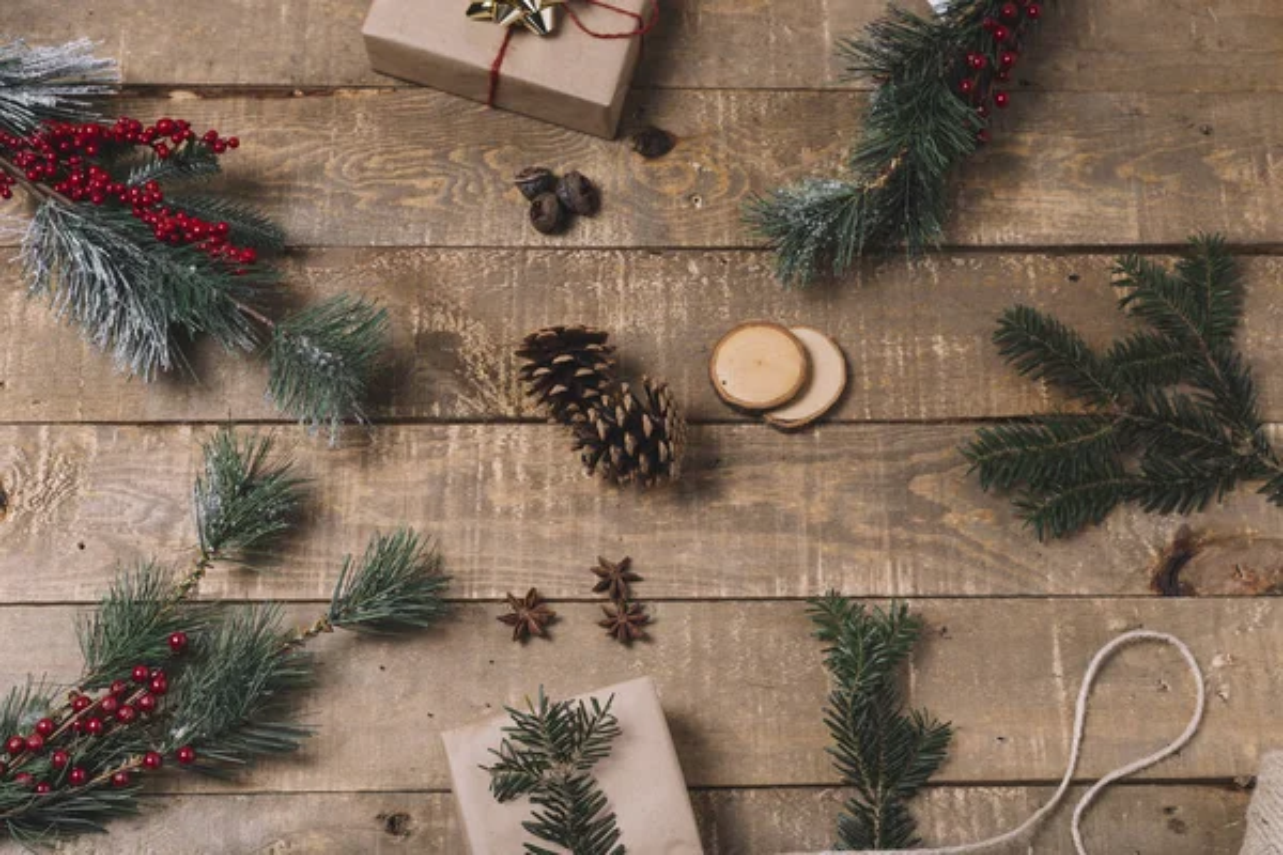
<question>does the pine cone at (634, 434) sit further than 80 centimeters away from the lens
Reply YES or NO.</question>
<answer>YES.</answer>
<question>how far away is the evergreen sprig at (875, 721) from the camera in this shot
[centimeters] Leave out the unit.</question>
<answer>99.8</answer>
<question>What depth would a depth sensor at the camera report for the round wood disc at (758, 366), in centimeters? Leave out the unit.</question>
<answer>104.5</answer>
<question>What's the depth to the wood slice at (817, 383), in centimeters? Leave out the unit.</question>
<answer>105.5</answer>
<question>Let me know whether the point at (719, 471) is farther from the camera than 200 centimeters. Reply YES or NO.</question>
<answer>NO.</answer>
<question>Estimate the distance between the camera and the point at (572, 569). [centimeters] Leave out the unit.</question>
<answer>103.6</answer>
